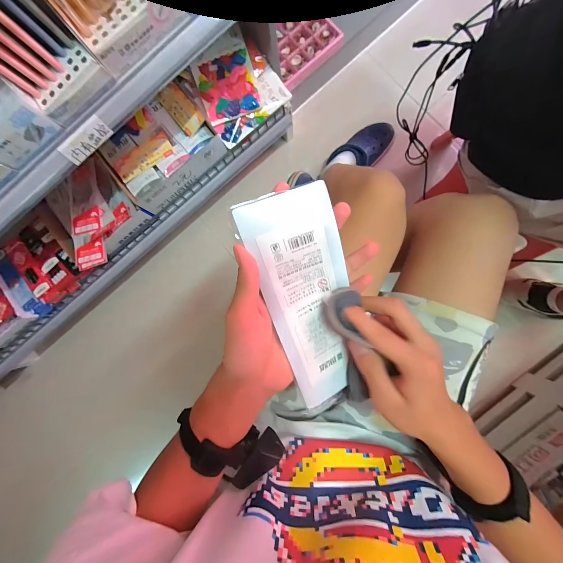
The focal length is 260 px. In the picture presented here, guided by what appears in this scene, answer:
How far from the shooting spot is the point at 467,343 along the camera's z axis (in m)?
0.361

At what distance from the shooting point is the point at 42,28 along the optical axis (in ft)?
1.229

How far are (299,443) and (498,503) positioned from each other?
20.0cm

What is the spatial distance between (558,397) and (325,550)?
0.815m

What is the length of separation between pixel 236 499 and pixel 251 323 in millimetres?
205

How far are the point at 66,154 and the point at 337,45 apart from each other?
2.531 ft

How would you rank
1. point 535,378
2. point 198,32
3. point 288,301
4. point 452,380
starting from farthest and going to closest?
point 535,378 > point 198,32 > point 452,380 > point 288,301

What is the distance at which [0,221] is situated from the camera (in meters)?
0.485

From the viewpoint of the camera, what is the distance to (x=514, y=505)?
10.00 inches

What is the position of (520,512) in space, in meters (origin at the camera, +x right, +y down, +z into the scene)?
(0.228, 0.220, 0.251)

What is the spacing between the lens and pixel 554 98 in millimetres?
354

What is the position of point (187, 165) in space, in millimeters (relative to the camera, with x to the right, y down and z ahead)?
(-238, -292, 667)

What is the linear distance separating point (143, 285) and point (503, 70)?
1.169 meters

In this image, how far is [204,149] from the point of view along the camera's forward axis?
0.664 m

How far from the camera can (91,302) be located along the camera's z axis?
860 millimetres

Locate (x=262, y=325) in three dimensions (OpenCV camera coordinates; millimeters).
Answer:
(-16, 39, 233)

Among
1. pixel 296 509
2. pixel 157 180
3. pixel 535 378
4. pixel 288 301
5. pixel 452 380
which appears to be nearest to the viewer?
pixel 288 301

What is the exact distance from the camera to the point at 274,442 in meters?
0.284

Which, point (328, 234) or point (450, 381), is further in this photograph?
point (450, 381)

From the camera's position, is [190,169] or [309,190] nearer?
[309,190]

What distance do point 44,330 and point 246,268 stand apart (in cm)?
91.2

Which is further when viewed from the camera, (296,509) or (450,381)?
(450,381)

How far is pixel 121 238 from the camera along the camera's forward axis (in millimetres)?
712
